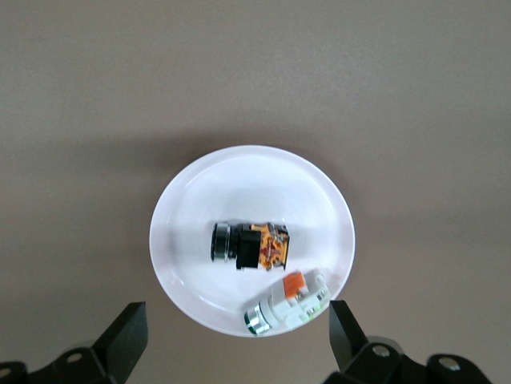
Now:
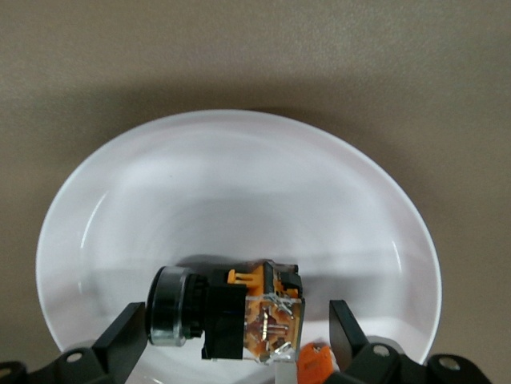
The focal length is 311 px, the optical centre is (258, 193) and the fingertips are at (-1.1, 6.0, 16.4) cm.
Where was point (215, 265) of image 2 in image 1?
[243, 223]
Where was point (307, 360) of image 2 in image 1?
[289, 279]
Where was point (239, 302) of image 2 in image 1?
[257, 237]
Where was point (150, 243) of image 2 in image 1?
[207, 211]
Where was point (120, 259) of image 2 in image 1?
[191, 220]
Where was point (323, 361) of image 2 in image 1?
[297, 279]
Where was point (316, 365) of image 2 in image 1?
[294, 281]
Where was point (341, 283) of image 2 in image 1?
[307, 235]
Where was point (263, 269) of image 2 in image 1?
[268, 225]
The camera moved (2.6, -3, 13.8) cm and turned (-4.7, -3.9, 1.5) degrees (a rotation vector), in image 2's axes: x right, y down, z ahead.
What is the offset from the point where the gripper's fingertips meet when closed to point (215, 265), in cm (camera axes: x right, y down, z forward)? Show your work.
Same point in image 1: (243, 223)
Lens distortion: small
Corrected for the turn = (243, 223) rotated by (4.7, 3.9, -1.5) degrees = (265, 197)
Disparity in y = 197 − 265 = -68 px
Pixels from centre = 197 − 193 = 4 px
Depth = (focal length × move down − pixels from centre × move ahead) ÷ disparity = (311 × (-3) − 4 × 13.8) ÷ (-68) = (-933 − 55.2) ÷ (-68) = -988.2 ÷ (-68) = 14.5 cm
Right of the camera = (x − centre x) × depth ÷ focal length = (215 − 258) × 14.5 ÷ 311 = -2.0 cm
Down from the camera = (y − centre y) × depth ÷ focal length = (265 − 193) × 14.5 ÷ 311 = 3.4 cm
From the fingertips = (right, down, depth) − fingertips = (-2.0, 3.4, 14.5) − (-1.1, 6.0, 16.4) = (-0.9, -2.6, -1.9) cm
Between the fingers? no
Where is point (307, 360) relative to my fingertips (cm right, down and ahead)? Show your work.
Same point in image 1: (289, 279)
Lens distortion: small
Corrected for the turn = (289, 279) rotated by (4.7, 3.9, -1.5) degrees = (312, 252)
Disparity in y = 252 − 360 = -108 px
Pixels from centre = 252 − 193 = 59 px
Depth = (focal length × move down − pixels from centre × move ahead) ÷ disparity = (311 × (-3) − 59 × 13.8) ÷ (-108) = (-933 − 814.2) ÷ (-108) = -1747.2 ÷ (-108) = 16.2 cm
Right of the camera = (x − centre x) × depth ÷ focal length = (307 − 258) × 16.2 ÷ 311 = 2.6 cm
Down from the camera = (y − centre y) × depth ÷ focal length = (360 − 193) × 16.2 ÷ 311 = 8.7 cm
From the fingertips = (right, down, depth) − fingertips = (2.6, 8.7, 16.2) − (-1.1, 6.0, 16.4) = (3.7, 2.7, -0.2) cm
Between the fingers? no
